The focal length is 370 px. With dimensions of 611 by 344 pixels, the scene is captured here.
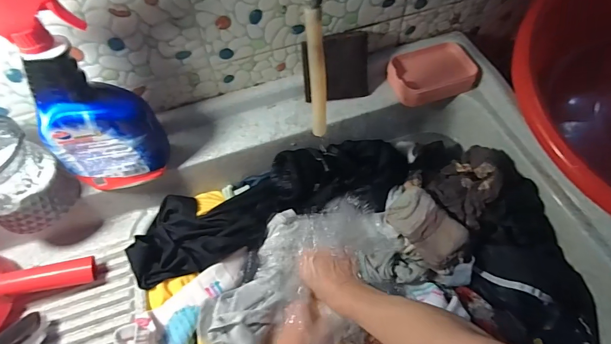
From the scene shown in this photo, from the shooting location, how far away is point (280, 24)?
505 mm

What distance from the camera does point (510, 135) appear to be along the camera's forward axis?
530 millimetres

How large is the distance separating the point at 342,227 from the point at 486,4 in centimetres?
42.9

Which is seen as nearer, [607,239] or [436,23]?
[607,239]

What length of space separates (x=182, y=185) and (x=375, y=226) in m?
0.299

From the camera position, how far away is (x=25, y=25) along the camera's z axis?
34.1cm

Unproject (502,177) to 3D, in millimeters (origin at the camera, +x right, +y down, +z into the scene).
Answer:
(263, 8, 492)

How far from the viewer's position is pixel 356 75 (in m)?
0.571

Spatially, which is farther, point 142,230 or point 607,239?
point 142,230

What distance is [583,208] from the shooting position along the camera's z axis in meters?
0.450

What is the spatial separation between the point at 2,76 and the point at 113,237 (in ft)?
0.841

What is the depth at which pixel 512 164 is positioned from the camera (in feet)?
1.733

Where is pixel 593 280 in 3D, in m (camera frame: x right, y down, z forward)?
(0.354, 0.133, 0.451)

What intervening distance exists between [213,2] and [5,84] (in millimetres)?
270

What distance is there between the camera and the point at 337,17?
522mm

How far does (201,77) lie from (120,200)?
0.223 metres

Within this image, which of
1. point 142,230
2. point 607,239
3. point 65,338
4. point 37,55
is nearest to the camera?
point 37,55

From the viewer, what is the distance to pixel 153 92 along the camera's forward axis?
0.526m

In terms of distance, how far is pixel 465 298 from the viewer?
0.486m

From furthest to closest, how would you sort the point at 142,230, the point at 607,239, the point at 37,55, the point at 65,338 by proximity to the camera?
1. the point at 142,230
2. the point at 65,338
3. the point at 607,239
4. the point at 37,55

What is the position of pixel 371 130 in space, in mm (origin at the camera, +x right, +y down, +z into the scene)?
(112, -71, 627)

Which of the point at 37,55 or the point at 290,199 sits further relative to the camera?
the point at 290,199

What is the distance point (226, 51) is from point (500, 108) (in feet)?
1.344
